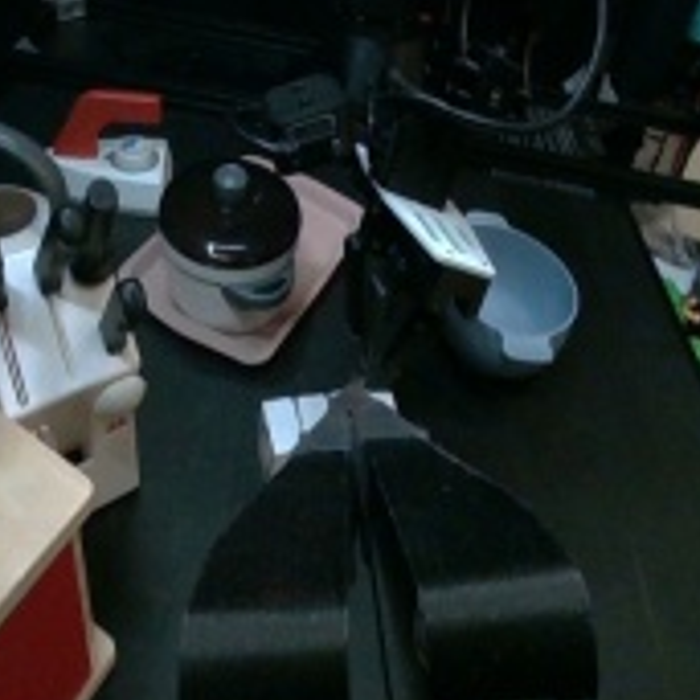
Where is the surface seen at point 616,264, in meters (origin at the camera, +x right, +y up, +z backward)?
(0.279, 0.068, -0.676)

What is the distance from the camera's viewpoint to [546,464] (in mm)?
500

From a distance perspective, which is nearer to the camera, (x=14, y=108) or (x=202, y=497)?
(x=202, y=497)

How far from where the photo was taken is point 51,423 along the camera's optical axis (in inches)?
13.68

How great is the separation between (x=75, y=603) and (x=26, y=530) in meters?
0.048

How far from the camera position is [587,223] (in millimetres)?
720

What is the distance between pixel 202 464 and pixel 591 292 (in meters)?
0.406

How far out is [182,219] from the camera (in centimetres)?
50.0

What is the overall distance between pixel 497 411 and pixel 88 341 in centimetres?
31.6

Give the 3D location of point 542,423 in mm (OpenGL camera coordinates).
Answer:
(156, -45, -524)

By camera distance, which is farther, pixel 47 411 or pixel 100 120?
pixel 100 120

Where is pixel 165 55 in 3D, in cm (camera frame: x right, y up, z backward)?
(-23.7, 28.5, -81.1)

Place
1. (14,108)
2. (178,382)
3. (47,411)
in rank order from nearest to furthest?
(47,411) < (178,382) < (14,108)

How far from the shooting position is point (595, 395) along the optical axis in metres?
0.553

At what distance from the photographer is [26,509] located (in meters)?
0.288

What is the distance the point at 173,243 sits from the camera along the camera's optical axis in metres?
0.492

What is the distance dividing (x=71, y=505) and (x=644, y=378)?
0.483 meters

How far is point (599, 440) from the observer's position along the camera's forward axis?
52.2 cm

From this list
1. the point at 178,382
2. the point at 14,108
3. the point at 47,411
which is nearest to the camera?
the point at 47,411

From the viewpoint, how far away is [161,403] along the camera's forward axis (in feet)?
1.571

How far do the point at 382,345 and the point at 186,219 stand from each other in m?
0.188

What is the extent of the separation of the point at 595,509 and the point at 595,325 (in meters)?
0.175
